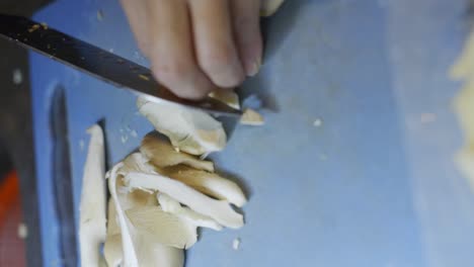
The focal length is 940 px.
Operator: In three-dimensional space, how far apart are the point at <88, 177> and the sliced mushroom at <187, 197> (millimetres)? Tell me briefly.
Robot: 77 millimetres
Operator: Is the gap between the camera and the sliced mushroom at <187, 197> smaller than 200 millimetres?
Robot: No.
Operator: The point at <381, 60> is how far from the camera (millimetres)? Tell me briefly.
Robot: 375 millimetres from the camera.
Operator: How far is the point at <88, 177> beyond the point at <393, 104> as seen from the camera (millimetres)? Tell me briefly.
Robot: About 104 millimetres further away.
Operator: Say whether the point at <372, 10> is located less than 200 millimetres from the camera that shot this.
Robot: No.
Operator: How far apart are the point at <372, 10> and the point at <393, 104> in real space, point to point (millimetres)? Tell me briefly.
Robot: Best guess: 40 millimetres.
